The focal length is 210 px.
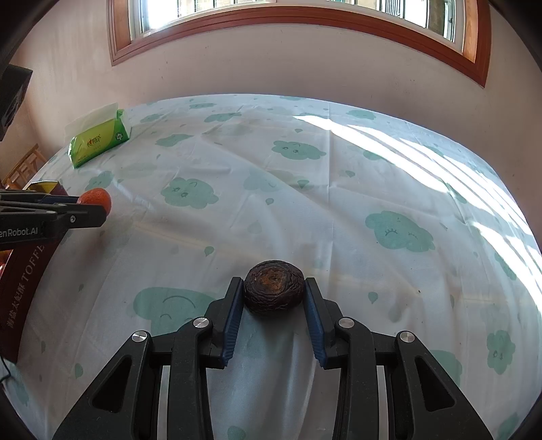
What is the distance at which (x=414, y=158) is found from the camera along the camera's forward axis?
0.247 m

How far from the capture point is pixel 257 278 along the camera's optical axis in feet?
0.373

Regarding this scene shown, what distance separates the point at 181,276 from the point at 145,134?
31.8cm

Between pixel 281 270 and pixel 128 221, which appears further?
pixel 128 221

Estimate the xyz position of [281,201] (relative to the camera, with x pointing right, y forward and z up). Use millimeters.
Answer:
(8, 178, 24)

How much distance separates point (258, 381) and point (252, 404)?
0.015 m

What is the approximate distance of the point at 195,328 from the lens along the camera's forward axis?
0.241 ft

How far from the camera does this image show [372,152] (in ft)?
0.805

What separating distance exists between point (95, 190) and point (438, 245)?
1.031 feet

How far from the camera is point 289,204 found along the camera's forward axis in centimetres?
17.6

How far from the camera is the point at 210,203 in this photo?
179 millimetres

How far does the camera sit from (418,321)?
106mm

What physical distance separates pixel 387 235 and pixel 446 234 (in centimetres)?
7.9

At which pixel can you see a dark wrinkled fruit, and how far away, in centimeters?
(274, 293), 10.5 centimeters

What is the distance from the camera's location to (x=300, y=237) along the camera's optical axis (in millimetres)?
153

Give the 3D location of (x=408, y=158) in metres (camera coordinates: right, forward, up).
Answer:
(0.199, 0.244, 0.103)

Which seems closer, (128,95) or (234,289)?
(234,289)

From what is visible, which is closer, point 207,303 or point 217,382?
point 217,382
